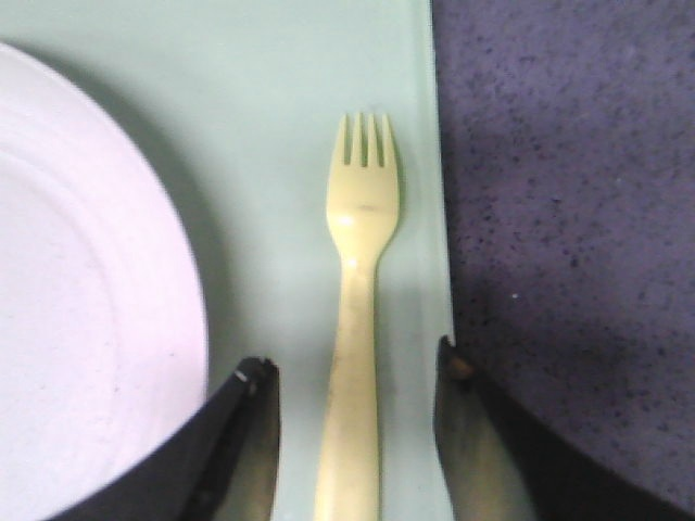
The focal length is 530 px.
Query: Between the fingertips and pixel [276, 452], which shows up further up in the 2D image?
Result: the fingertips
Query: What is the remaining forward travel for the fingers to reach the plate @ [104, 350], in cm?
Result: 6.4
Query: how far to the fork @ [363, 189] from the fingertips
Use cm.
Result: 9.0
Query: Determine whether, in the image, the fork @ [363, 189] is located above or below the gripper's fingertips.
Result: above
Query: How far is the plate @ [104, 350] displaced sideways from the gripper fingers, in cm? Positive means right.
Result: -8.7
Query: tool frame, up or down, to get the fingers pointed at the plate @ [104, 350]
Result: down
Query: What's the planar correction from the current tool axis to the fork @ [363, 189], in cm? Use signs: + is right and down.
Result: 0.3, -2.4
